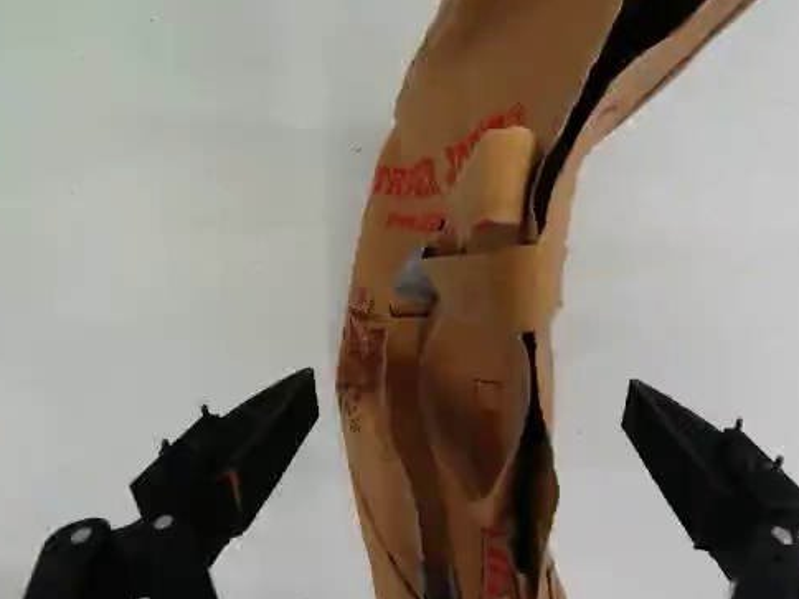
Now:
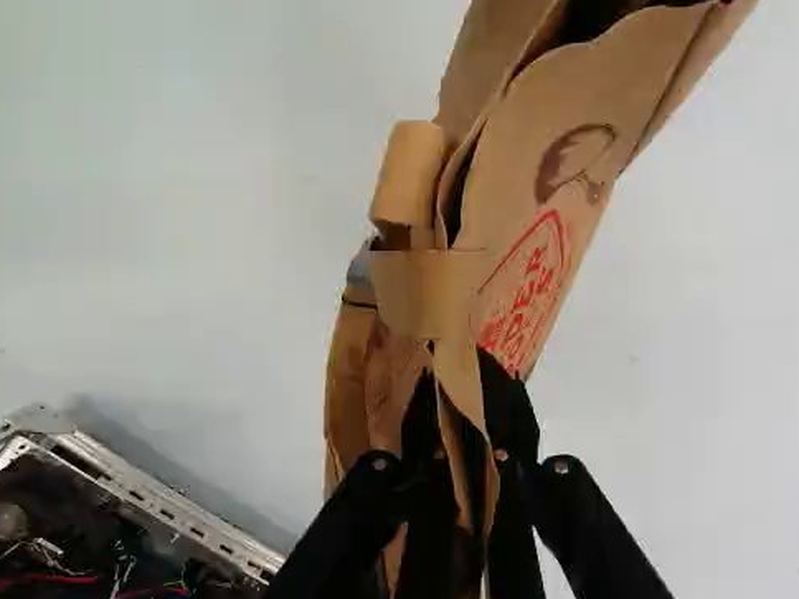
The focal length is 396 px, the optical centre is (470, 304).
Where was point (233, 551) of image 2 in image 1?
out of view
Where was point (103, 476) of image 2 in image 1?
out of view
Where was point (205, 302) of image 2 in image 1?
[31, 426]
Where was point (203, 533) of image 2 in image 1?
out of view
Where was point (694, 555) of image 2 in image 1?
out of view
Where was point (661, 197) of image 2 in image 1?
[761, 255]
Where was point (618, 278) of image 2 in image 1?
[692, 374]
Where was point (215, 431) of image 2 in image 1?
out of view
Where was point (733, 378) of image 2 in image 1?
out of view
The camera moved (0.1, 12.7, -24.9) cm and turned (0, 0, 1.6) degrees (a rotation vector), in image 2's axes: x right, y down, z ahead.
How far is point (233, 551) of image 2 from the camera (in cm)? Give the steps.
Match in image 1: out of view, so can't triangulate
Depth: about 60.2 cm
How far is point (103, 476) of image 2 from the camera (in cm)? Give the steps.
Match in image 1: out of view, so can't triangulate
Depth: about 54.9 cm
